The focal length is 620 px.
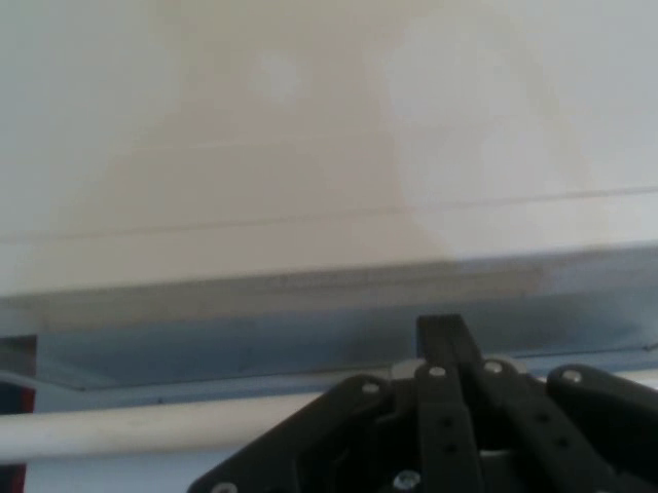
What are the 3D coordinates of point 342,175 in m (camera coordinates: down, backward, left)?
(-0.026, -0.229, -0.005)

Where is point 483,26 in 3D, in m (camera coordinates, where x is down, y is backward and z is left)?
(-0.087, -0.247, -0.061)

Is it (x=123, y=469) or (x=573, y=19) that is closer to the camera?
(x=573, y=19)

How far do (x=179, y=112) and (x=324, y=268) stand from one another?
0.086 meters

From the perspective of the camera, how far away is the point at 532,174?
0.740 feet

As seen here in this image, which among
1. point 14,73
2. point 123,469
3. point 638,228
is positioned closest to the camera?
point 638,228

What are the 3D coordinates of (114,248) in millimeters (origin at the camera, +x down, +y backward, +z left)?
(1, -224, 77)

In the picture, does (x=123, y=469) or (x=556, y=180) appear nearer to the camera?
(x=556, y=180)

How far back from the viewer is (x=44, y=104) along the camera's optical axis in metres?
0.246

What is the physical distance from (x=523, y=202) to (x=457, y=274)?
0.035 meters

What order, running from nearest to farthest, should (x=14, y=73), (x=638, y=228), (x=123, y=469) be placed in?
(x=638, y=228) < (x=14, y=73) < (x=123, y=469)

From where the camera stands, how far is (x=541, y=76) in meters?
0.239

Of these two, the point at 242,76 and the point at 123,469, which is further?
the point at 123,469

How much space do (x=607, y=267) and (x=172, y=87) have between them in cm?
17.8

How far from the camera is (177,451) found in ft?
0.714

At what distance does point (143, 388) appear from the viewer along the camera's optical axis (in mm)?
450

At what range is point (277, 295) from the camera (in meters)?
0.232

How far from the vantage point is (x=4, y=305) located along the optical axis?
228 mm

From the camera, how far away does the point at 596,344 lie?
0.409m

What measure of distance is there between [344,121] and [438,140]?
36 millimetres

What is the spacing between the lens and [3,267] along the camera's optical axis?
224mm

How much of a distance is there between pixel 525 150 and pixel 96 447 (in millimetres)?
184

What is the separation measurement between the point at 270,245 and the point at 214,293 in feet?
0.093
